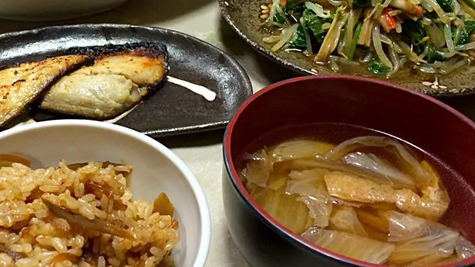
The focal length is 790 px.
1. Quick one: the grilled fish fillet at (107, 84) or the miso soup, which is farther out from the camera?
grilled fish fillet
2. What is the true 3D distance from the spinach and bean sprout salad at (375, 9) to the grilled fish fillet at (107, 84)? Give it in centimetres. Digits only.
16.6
